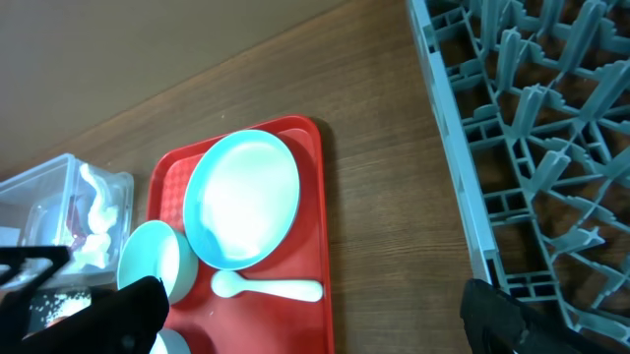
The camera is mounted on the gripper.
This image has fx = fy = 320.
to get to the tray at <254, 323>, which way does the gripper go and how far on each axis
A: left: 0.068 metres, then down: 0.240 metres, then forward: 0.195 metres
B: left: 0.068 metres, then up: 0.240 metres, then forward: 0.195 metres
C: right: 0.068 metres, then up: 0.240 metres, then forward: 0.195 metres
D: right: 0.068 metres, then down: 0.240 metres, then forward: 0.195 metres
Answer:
A
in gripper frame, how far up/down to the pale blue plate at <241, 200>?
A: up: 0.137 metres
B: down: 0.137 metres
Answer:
B
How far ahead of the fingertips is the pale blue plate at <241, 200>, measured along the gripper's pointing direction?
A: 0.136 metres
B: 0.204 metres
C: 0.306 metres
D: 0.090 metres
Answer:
C
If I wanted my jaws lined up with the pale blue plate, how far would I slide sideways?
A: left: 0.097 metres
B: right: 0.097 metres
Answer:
A
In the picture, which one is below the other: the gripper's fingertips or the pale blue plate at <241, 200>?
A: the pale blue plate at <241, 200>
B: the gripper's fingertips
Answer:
B
